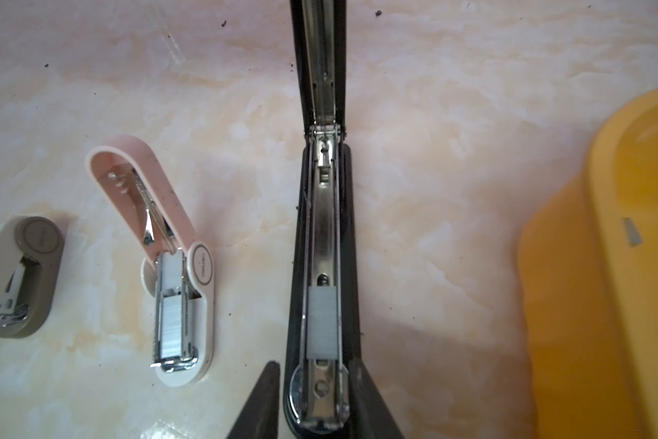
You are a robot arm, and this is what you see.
So is the beige-and-olive stapler at x=16, y=275 left of the fingers, or right of them?
Answer:
left
How far into the scene is the small pink-and-white stapler at x=181, y=299, counting from the camera? Measure in cm.
Answer:
approx. 12.7 cm
What lateral correction lines the TCP up with the small pink-and-white stapler at x=181, y=299? Measure in cm.
Answer:
6.3 cm to the left
Along the approach vector, what's the offset from the TCP to the beige-and-olive stapler at x=16, y=275? Measure in cm.
Answer:
approx. 6.1 cm
